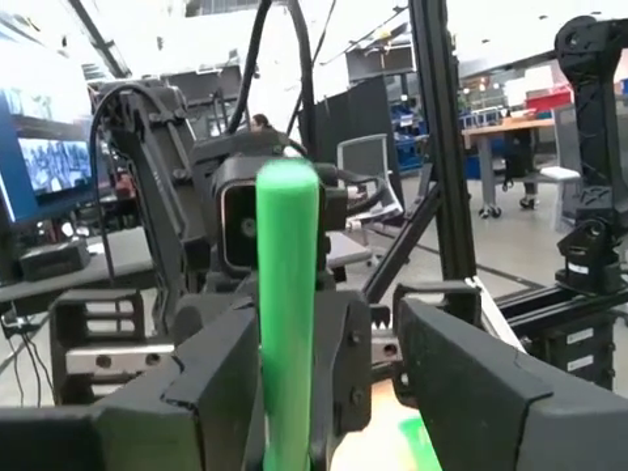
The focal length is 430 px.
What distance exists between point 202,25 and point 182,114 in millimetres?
4865

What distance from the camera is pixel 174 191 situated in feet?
1.13

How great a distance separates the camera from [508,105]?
14.200ft

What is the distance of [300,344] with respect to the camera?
0.298ft

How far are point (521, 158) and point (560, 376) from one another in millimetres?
4703

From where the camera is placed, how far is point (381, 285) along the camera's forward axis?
53.9cm

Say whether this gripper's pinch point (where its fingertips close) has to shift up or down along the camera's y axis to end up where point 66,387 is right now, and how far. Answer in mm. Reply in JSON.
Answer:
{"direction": "down", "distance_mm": 43}

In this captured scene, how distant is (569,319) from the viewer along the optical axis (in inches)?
24.34

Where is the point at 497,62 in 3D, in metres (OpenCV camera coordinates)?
(2.027, -1.922, 4.829)

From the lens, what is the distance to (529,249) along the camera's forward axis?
329.2 cm

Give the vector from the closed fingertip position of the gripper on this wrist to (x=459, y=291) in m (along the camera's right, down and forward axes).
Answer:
(0.061, 0.004, 0.081)

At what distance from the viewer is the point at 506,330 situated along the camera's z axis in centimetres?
53.1

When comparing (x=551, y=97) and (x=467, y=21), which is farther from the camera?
(x=467, y=21)

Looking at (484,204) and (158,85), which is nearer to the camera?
(158,85)

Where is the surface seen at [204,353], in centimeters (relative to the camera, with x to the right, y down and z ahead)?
(-1.9, 2.1, 7.3)

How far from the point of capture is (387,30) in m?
4.94

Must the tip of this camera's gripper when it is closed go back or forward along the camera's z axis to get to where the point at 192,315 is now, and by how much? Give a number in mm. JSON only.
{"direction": "forward", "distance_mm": 55}

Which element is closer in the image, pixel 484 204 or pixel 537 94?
pixel 537 94

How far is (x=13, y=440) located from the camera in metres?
0.03

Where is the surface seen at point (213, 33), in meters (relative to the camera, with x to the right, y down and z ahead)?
(-1.118, -2.245, 4.641)

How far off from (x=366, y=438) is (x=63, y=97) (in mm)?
1108

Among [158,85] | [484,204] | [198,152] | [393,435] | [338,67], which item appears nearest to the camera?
[198,152]

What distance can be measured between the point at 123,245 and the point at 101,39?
13.429ft

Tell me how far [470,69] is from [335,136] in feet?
7.24

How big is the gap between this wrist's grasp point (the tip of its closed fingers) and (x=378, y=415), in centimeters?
41.8

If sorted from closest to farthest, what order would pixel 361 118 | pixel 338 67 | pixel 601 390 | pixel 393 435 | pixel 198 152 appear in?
pixel 601 390 < pixel 198 152 < pixel 393 435 < pixel 361 118 < pixel 338 67

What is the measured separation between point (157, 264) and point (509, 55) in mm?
5294
